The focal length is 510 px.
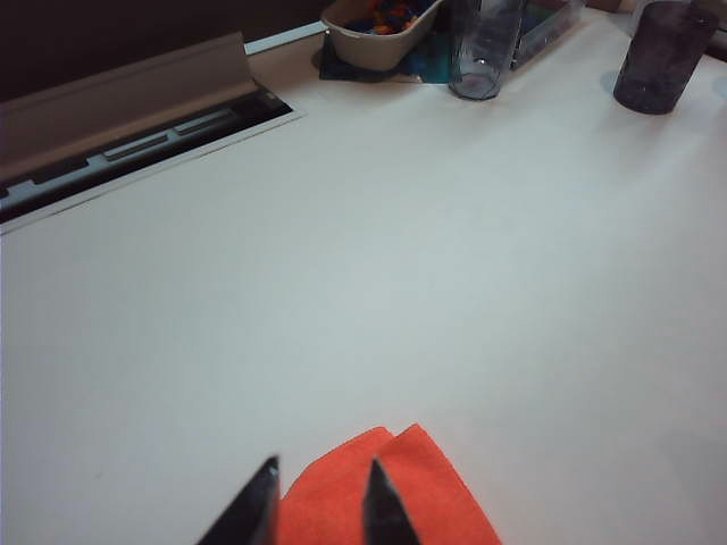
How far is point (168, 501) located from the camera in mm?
312

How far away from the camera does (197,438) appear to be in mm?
337

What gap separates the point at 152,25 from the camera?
55.8cm

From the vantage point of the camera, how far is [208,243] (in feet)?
1.474

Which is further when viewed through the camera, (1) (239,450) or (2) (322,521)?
(1) (239,450)

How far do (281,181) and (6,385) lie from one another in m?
0.279

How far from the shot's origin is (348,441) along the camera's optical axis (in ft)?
1.064

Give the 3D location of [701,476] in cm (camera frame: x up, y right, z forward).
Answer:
(-12.9, 20.9, 32.8)

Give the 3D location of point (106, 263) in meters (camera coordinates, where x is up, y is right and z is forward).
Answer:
(0.008, -0.222, 0.432)

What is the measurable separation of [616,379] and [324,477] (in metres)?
0.219

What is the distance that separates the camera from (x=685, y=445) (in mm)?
341

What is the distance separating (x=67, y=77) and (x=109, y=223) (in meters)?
0.190

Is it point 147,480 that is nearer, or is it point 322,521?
point 322,521

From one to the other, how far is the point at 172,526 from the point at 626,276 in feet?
1.267

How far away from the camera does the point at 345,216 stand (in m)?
0.477

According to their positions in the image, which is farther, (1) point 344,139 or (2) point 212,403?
(1) point 344,139

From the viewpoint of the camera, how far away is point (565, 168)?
1.742 feet
